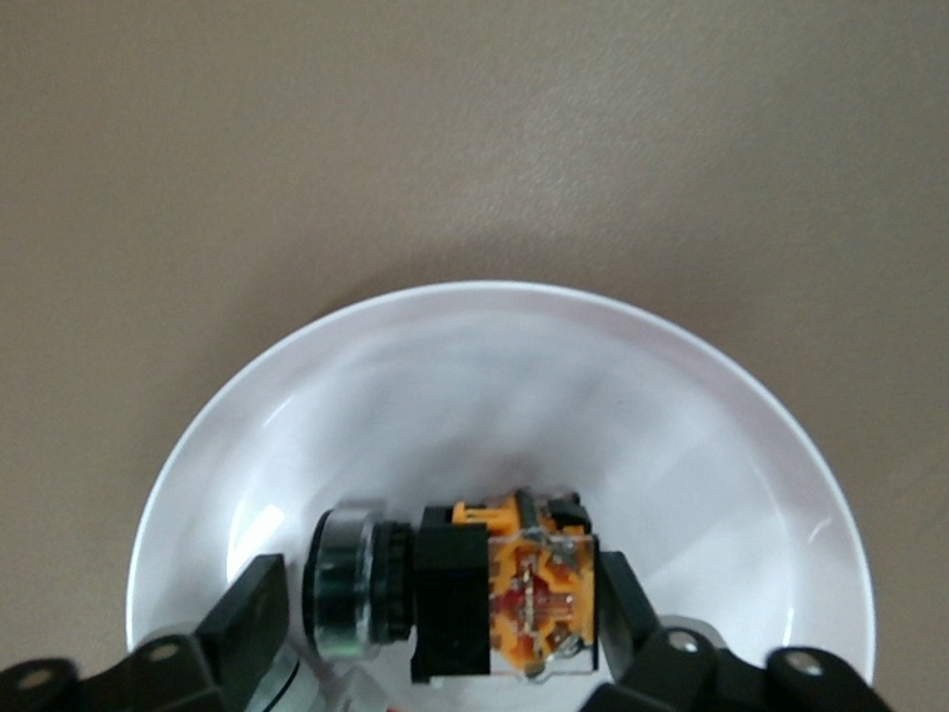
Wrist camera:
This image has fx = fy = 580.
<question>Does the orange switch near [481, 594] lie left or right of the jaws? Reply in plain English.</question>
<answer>To reach the orange switch near [481, 594], the hand has to go right.</answer>
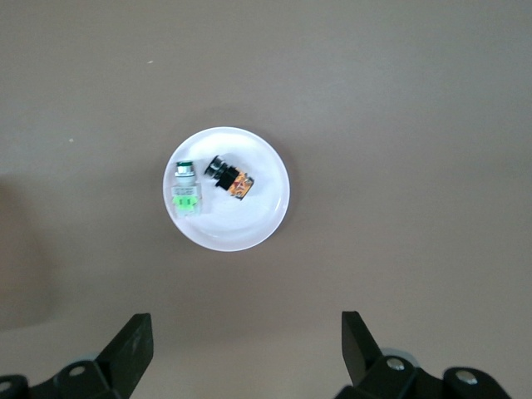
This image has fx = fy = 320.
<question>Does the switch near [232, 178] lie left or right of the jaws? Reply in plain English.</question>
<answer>To reach the switch near [232, 178], the hand has to go left.</answer>
